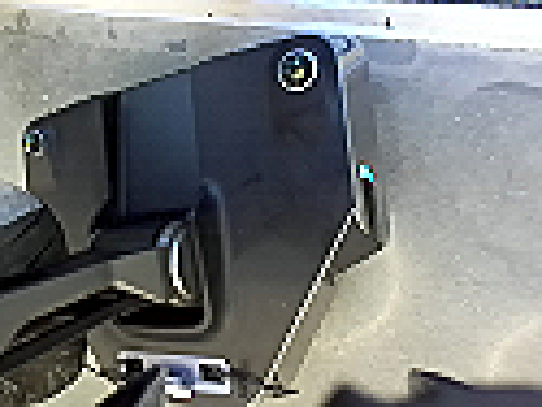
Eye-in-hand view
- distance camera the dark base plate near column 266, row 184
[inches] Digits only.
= 21.9
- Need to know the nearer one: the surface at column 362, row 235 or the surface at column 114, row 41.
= surface at column 362, row 235
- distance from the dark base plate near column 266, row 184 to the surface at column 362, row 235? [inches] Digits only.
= 5.8
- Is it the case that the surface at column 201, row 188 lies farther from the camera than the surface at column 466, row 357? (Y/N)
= N
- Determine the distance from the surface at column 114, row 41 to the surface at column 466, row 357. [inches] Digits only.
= 38.9
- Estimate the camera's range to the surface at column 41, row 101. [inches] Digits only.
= 38.9
